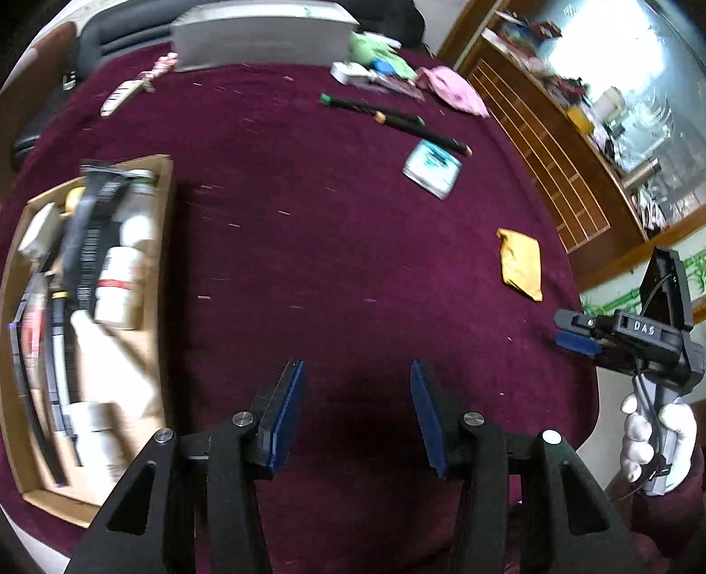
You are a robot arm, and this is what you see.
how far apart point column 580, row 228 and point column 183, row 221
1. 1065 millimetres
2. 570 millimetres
1
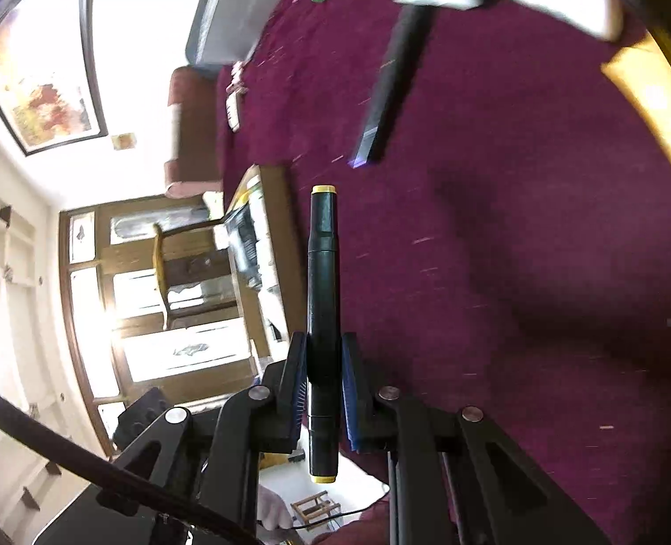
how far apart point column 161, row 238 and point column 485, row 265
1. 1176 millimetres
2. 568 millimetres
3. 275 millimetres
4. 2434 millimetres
1
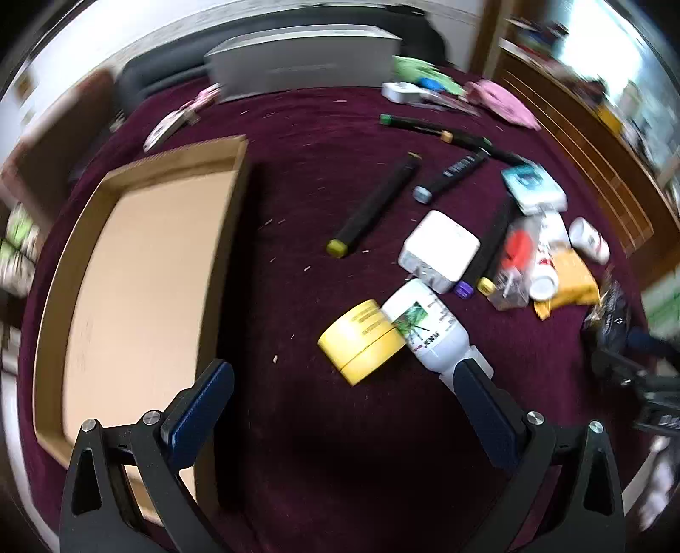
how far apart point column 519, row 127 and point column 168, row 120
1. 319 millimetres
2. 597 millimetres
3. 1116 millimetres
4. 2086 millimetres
2
